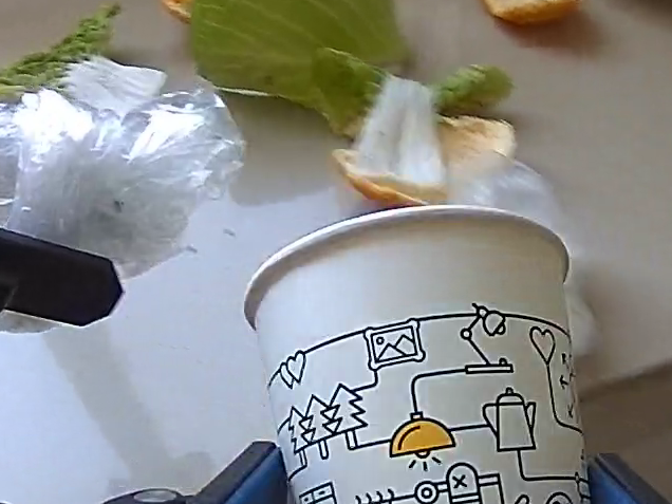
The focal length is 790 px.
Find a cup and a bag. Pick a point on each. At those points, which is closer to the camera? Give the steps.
Cup: at (433, 361), depth ≈ 12.2 cm
Bag: at (116, 161), depth ≈ 16.8 cm
Comparison: 12.2 < 16.8
Closer: cup
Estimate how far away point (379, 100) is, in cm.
33.4
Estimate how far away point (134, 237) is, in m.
0.17
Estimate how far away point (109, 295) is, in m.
0.17
